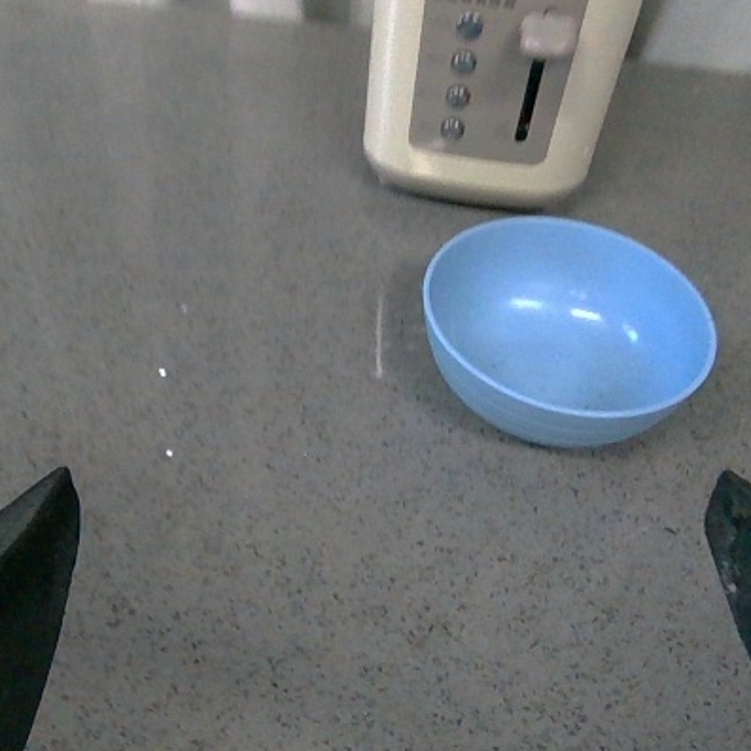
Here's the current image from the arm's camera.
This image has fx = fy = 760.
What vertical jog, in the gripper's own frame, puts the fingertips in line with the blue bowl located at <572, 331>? Move 13.0 cm down.
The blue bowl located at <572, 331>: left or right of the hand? That's right.
